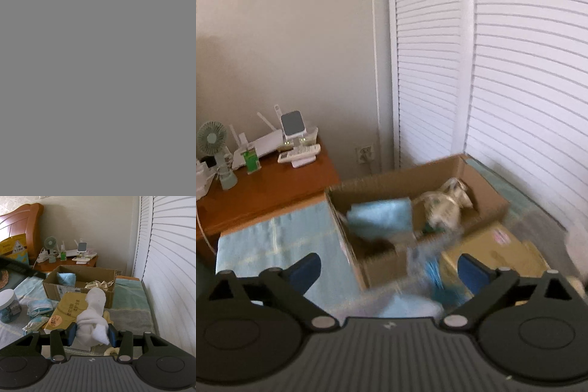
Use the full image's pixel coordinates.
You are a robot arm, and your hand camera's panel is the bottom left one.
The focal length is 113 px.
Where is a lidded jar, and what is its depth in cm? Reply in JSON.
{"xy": [6, 306], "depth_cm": 26.1}
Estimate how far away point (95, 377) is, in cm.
4.2
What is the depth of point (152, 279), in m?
0.379
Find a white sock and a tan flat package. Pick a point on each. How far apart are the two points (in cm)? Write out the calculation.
White sock: at (92, 316), depth ≈ 13.8 cm
Tan flat package: at (68, 310), depth ≈ 24.4 cm
Difference across the image ≈ 5.1 cm
Depth difference = 24.4 - 13.8 = 10.6 cm
Total distance = √(difference across the image² + depth difference²) = √(5.1² + 10.6²) = 11.8 cm
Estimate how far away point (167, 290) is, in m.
0.248
